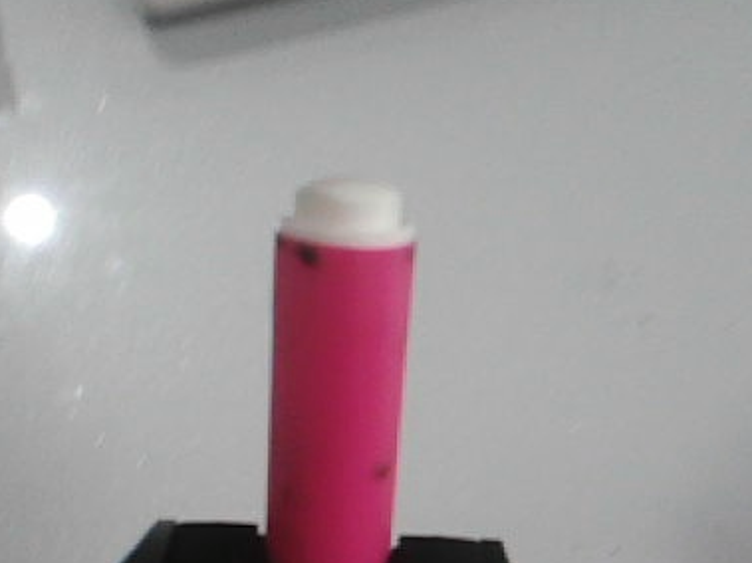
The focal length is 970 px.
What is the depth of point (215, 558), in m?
0.108
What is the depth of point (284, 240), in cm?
9.4
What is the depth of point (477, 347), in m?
0.297
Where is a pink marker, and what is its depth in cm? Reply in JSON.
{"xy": [348, 244], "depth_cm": 9.1}
